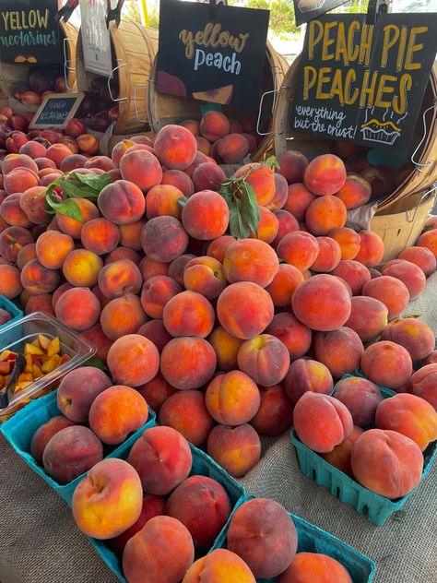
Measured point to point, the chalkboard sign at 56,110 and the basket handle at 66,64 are 11 cm apart.
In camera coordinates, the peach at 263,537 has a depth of 51 cm.
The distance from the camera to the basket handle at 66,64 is 124 cm.
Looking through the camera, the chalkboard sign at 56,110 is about 123 cm away.
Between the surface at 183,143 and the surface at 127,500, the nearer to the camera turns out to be the surface at 127,500.
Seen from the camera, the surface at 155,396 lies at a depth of 64 cm.
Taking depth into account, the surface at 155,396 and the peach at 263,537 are 20 cm apart.
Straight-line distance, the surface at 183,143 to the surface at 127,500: 46 cm.
